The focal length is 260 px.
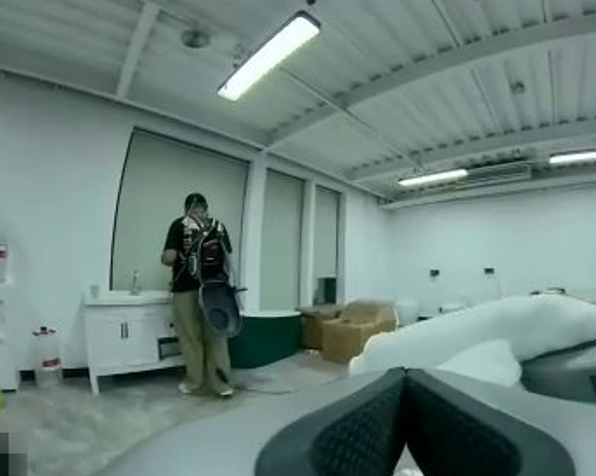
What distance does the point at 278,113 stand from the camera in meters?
3.19

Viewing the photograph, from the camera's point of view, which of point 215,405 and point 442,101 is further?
point 442,101

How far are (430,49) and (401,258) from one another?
4415mm

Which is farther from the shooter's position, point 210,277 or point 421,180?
point 421,180

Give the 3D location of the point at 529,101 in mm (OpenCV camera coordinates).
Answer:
(2317, -1566, 1887)

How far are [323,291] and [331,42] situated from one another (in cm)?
385.6

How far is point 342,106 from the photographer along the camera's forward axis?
8.564 feet

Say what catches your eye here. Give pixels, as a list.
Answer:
- towel [496, 329]

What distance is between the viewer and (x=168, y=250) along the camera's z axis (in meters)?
2.25

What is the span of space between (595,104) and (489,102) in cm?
130.5

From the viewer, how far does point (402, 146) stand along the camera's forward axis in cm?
358.8

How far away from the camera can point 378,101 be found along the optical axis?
2.64 m

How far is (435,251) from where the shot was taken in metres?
4.78

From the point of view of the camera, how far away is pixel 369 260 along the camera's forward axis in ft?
17.59

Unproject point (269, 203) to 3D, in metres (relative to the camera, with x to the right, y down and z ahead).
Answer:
(-0.434, -0.514, 4.114)

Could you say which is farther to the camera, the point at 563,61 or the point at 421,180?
the point at 421,180

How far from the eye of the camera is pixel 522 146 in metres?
2.44

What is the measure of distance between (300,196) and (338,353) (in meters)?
2.62
